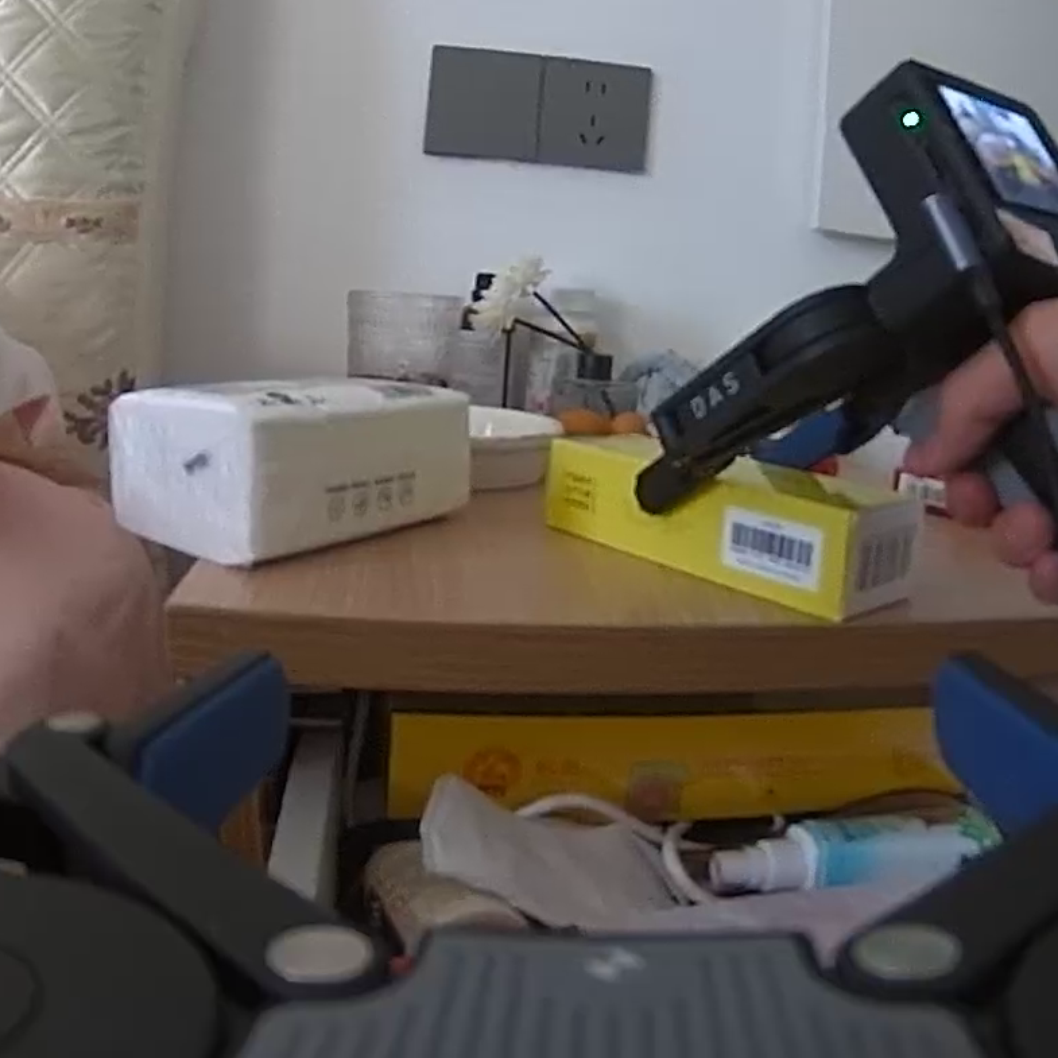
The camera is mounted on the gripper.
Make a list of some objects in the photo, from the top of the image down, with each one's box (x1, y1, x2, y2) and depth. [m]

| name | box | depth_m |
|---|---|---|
| grey wall socket | [423, 46, 546, 162] | 0.734 |
| grey wall socket | [536, 58, 654, 173] | 0.755 |
| white flower | [472, 256, 549, 333] | 0.668 |
| white tissue pack | [109, 379, 470, 565] | 0.337 |
| white bowl | [468, 406, 561, 491] | 0.520 |
| white blue tube | [709, 811, 1000, 894] | 0.383 |

